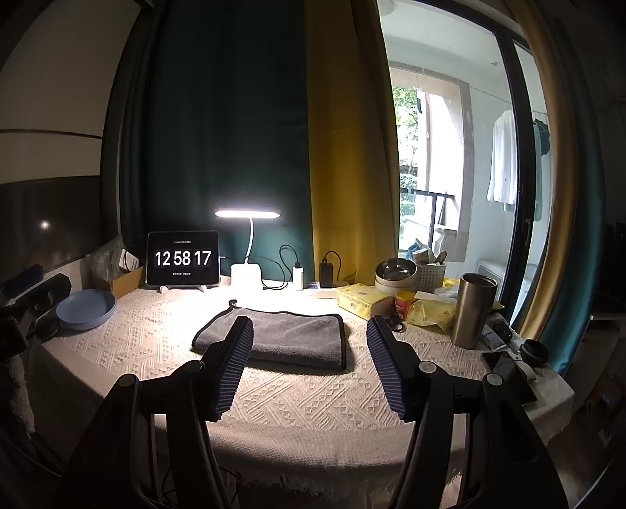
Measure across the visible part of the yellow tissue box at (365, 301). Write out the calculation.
Real size ≈ 14.9 cm
Opposite edges: (336, 289), (389, 312)
Size in pixels = √((389 - 336)² + (312 - 289)²) = 58 px
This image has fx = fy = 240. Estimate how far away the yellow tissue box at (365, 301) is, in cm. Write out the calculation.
Depth = focal length × real size / size in pixels = 240 × 14.9 / 58 = 61.7 cm
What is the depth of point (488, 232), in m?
2.003
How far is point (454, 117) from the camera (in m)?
1.843
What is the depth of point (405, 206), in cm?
238.2
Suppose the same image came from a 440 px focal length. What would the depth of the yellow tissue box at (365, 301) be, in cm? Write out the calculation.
Depth = focal length × real size / size in pixels = 440 × 14.9 / 58 = 113.0 cm
